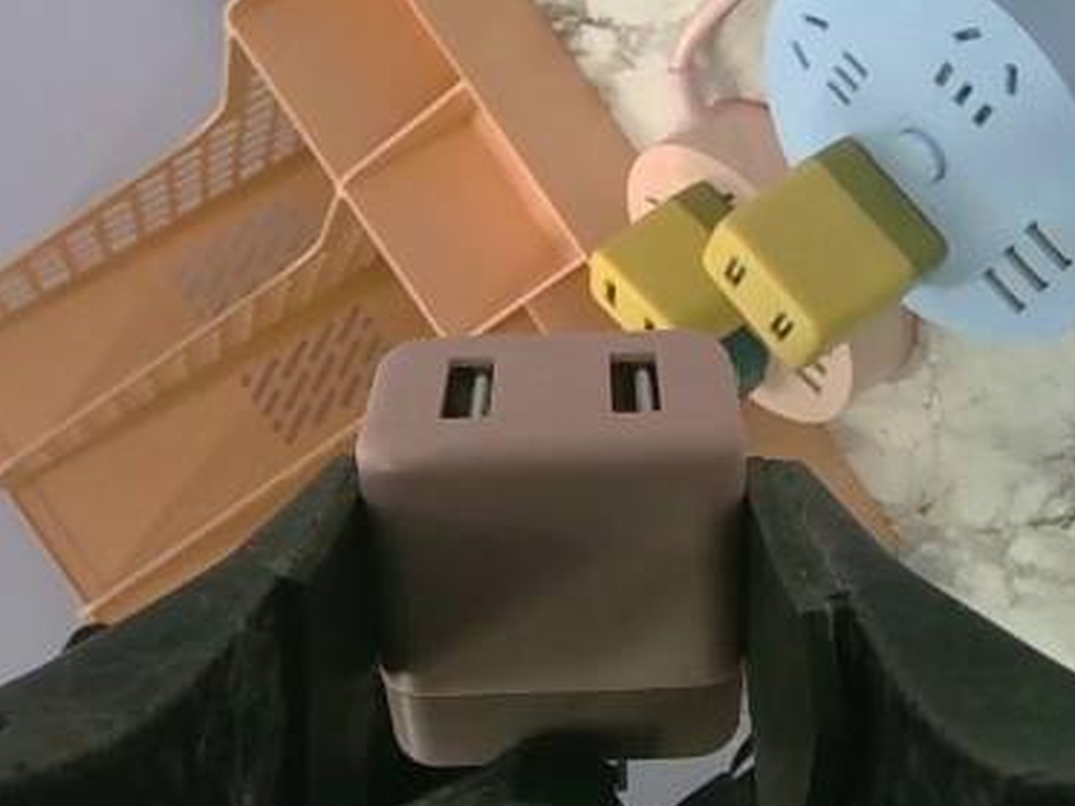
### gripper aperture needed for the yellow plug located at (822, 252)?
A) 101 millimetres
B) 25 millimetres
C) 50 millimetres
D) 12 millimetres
C) 50 millimetres

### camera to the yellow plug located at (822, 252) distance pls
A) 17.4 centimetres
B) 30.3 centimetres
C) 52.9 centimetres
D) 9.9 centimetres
B) 30.3 centimetres

